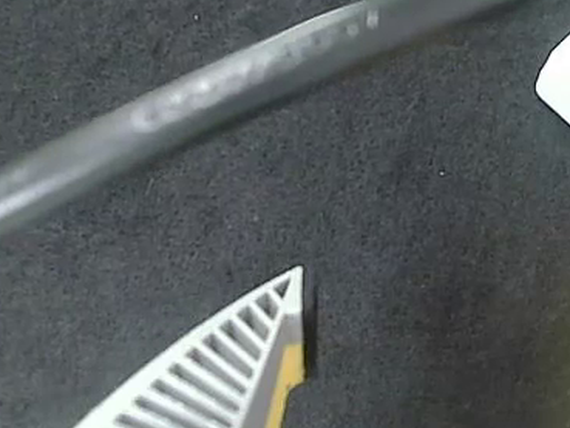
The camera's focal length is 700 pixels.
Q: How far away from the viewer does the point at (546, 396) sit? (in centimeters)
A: 15.5
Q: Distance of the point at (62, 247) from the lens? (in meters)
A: 0.177
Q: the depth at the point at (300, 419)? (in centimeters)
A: 16.2
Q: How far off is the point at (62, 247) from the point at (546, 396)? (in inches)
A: 4.7
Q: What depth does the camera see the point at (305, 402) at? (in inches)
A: 6.4
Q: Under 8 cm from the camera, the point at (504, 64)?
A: No
